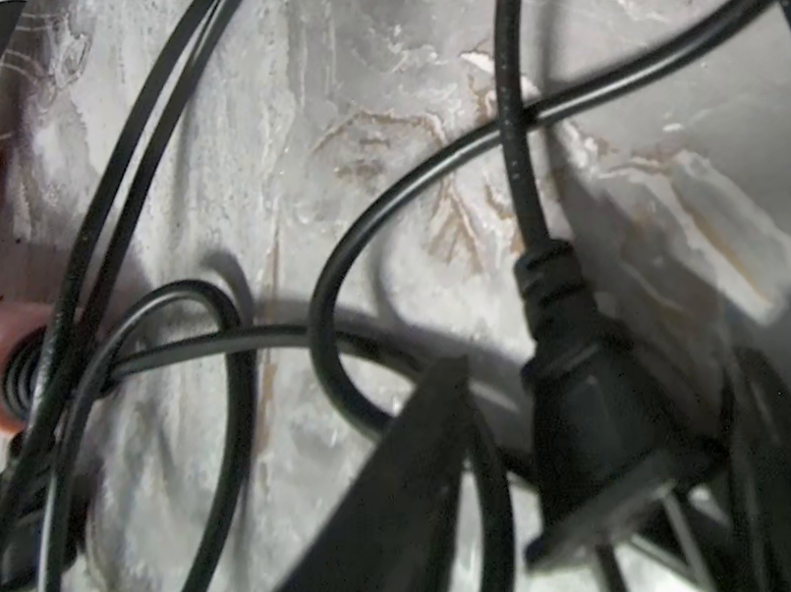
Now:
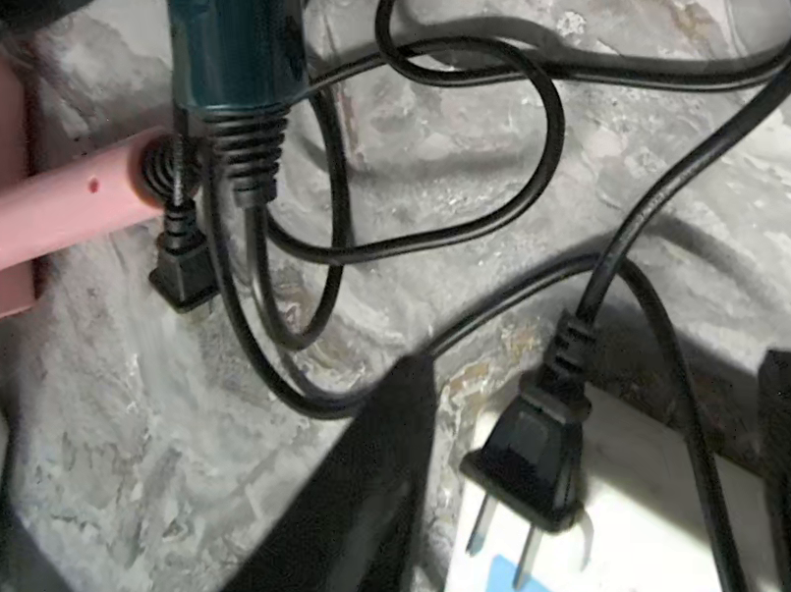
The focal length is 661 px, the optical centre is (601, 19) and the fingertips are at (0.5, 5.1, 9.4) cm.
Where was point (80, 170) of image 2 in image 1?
out of view
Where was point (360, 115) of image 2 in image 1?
[279, 403]
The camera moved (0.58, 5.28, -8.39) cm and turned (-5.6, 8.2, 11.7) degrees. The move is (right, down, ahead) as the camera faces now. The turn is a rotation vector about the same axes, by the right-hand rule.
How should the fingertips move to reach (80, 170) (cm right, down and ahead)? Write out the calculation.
In image 1: out of view, so can't triangulate
Depth by eye: about 25.9 cm
Right of the camera: about -20.4 cm
Down from the camera: about 5.6 cm
Offset = (right, down, depth) - fingertips = (-20.4, 5.6, 25.9) - (0.5, 5.1, 9.4) = (-20.9, 0.5, 16.5) cm
Would closing now pinch that exact spot? no
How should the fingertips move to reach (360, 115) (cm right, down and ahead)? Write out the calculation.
In image 1: (279, 403)
Lens distortion: small
Corrected for the turn = (279, 403) rotated by (5.6, -8.2, -11.7) degrees = (259, 412)
Shift in y = 412 - 115 = 297 px
Pixels from centre = 412 - 19 = 393 px
Depth = (focal length * move down - pixels from centre * move ahead) / shift = (661 * 5.28 - 393 * (-8.39)) / 297 = (3490.08 - (-3297.27)) / 297 = 6787.35 / 297 = 22.9 cm
Right of the camera: about -8.3 cm
Down from the camera: about 3.1 cm
Offset = (right, down, depth) - fingertips = (-8.3, 3.1, 22.9) - (0.5, 5.1, 9.4) = (-8.8, -2.0, 13.5) cm
Would closing now pinch that exact spot? no
